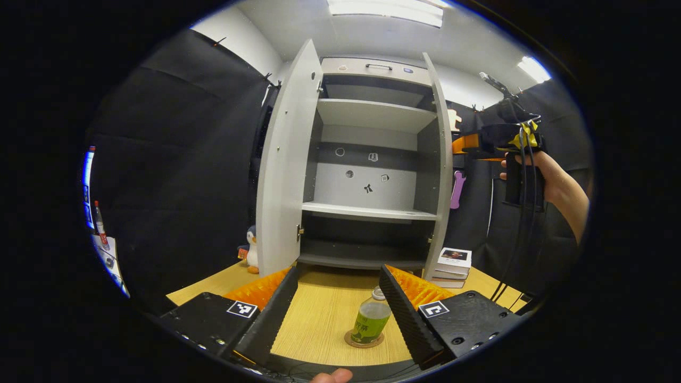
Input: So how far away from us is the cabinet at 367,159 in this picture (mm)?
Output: 749
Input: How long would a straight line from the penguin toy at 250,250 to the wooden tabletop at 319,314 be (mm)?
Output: 403
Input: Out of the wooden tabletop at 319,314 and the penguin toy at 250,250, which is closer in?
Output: wooden tabletop
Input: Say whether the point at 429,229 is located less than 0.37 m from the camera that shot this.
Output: no
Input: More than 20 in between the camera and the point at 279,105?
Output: no
